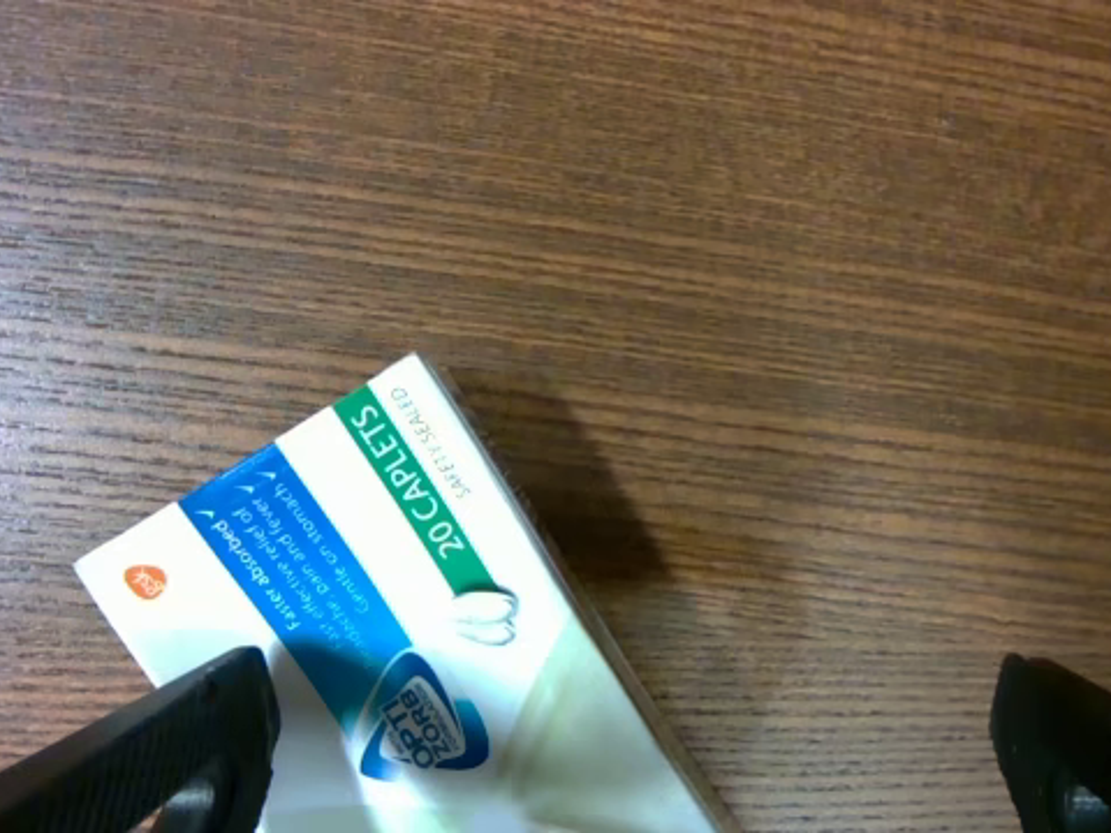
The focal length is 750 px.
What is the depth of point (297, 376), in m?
0.120
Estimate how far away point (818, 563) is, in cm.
13.2
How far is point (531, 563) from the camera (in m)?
0.100
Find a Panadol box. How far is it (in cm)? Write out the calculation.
Location: (352, 556)
Endpoints: (270, 782), (568, 585)
Size in pixels = sqrt((568 - 270)**2 + (782 - 585)**2) = 357 px
True size ~ 4.5 cm
Distance = focal length * true size / size in pixels = 750 * 4.5 / 357 = 9.5 cm
